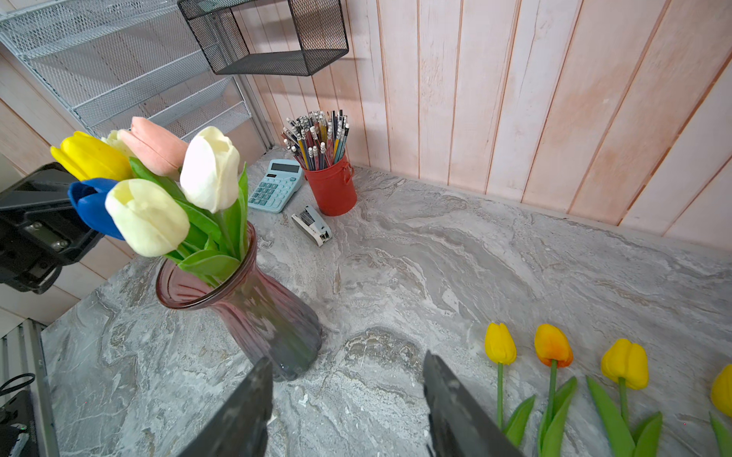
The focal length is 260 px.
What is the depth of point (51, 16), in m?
0.456
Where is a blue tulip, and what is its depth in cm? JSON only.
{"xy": [87, 192], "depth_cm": 16.3}
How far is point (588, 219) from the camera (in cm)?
41.8
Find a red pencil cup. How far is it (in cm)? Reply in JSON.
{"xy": [331, 181], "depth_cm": 50.7}
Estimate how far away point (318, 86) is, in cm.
64.8
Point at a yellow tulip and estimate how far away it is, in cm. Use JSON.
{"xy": [623, 359], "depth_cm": 26.6}
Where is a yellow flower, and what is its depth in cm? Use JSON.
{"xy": [499, 341], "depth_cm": 30.5}
